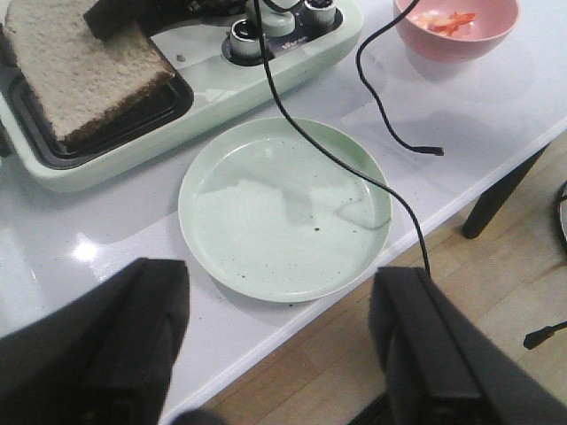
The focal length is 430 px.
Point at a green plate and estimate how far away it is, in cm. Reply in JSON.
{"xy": [280, 223], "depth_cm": 38.4}
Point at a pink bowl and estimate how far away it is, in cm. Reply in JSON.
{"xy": [505, 17], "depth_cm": 48.1}
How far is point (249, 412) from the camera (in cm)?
100.6
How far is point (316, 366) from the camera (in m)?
1.060
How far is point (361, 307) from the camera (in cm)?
113.6
